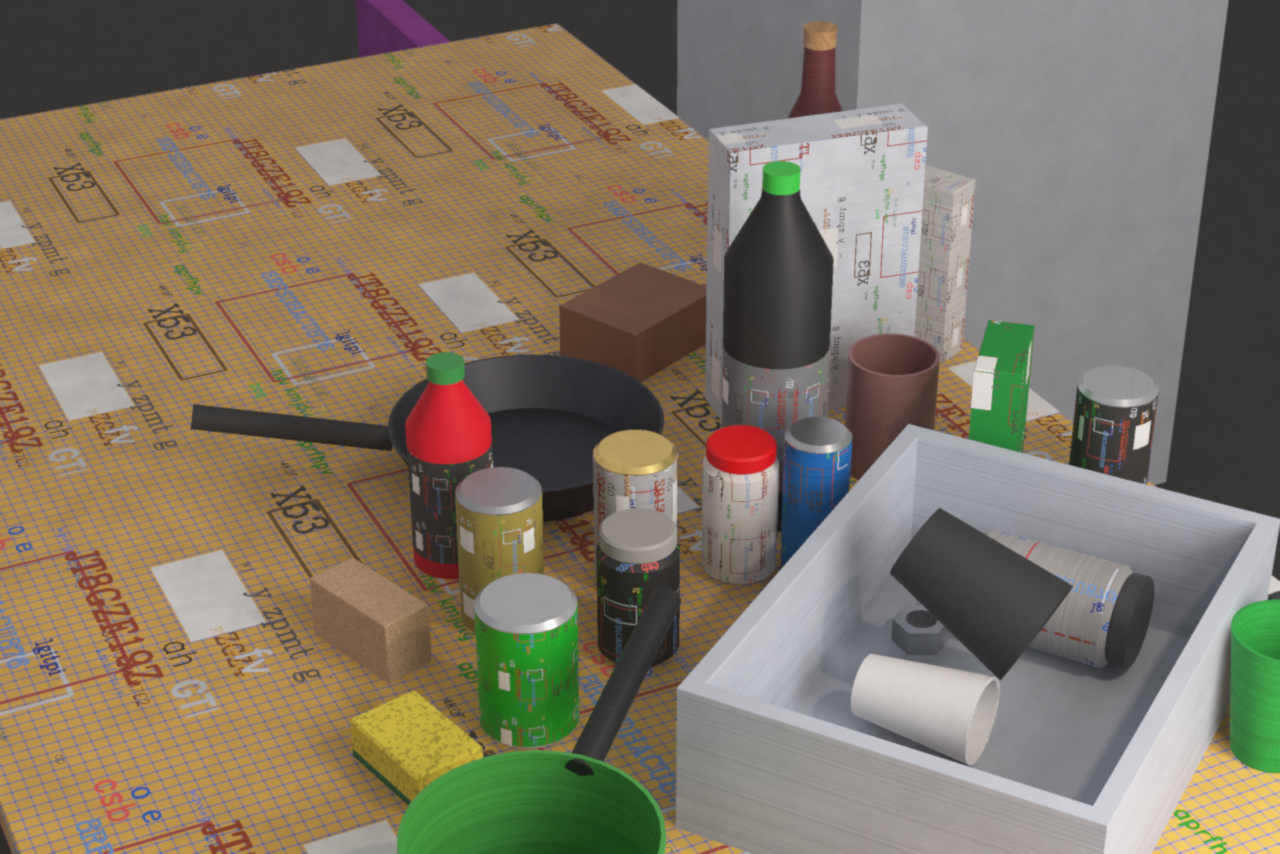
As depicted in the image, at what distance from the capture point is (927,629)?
70.56 inches

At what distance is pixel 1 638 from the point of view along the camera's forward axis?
182.5 centimetres

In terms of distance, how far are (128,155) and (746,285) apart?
1045mm

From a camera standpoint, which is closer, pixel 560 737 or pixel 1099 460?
pixel 560 737

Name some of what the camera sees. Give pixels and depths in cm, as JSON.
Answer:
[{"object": "cup", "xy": [928, 704], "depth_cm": 165.9}]

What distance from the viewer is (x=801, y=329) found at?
1863 mm

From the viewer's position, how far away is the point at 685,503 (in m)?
1.99

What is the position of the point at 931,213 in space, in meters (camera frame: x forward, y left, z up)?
(2.142, -0.267, 0.196)

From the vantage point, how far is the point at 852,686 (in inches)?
69.43

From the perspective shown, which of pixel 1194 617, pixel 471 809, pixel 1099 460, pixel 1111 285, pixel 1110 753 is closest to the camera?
pixel 471 809

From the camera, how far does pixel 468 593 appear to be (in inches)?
71.23

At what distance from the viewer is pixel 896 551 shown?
187.7 cm

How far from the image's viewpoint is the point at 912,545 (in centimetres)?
167.4

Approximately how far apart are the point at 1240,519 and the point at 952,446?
0.756 feet

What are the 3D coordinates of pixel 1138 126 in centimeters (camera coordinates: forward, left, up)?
(329.5, -70.3, 42.4)

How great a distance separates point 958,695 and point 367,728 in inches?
16.58

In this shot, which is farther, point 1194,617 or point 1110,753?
point 1194,617

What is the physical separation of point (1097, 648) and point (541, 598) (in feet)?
1.38
